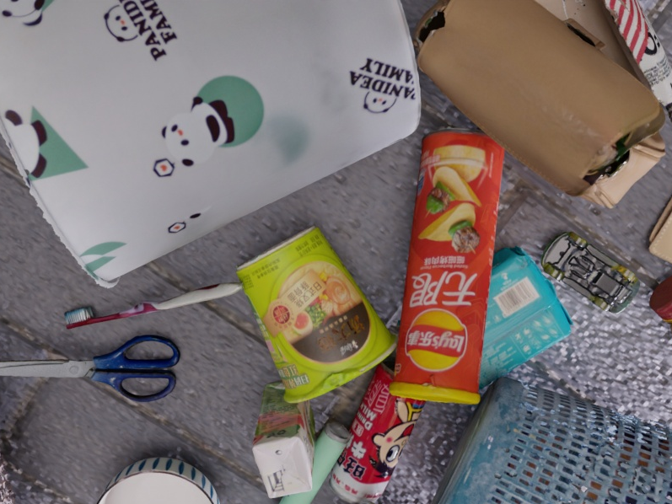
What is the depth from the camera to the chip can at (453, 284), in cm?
62.6
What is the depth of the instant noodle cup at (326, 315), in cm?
65.9
